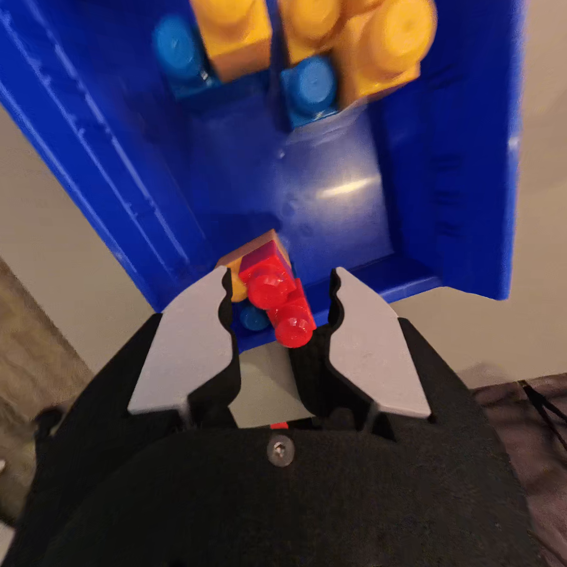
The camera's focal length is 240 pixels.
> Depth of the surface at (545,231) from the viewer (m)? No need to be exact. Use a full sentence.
In this image, the depth of the surface at (545,231) is roughly 0.25 m.
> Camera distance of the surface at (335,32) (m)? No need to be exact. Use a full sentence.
The camera is separated from the surface at (335,32) by 0.14 m.
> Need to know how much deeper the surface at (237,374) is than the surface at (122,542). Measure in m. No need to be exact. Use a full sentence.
The front-to-back separation from the surface at (122,542) back to the surface at (237,374) is 0.04 m.
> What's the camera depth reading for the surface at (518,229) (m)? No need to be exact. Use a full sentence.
The surface at (518,229) appears at a camera distance of 0.24 m.
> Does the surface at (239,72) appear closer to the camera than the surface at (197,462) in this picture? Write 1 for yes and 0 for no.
0
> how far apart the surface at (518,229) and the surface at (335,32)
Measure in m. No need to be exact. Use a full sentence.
distance from the surface at (518,229) to the surface at (335,32) is roughly 0.25 m
